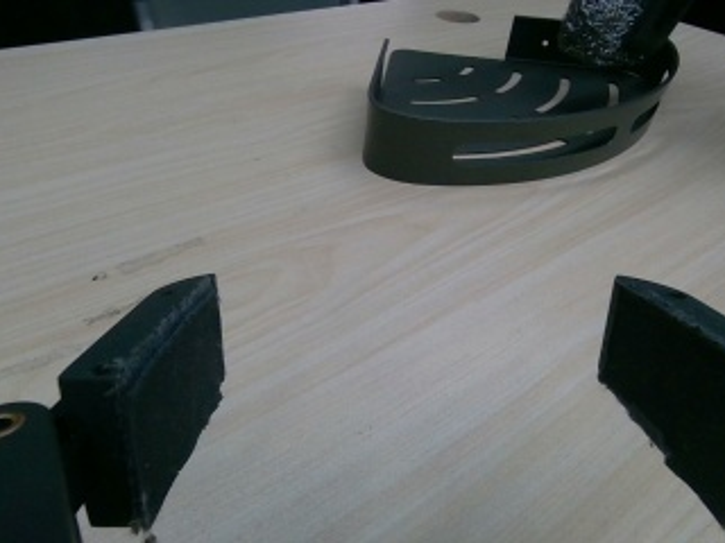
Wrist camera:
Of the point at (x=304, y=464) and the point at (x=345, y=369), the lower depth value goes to the point at (x=304, y=464).
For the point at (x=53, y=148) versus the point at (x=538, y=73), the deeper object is the point at (x=538, y=73).
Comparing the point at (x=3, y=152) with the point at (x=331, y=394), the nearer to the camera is the point at (x=331, y=394).
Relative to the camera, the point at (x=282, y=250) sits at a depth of 23.3 centimeters.
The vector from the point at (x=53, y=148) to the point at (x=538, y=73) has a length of 36.9 centimeters.
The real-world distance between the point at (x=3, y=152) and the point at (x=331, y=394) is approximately 24.7 centimeters.
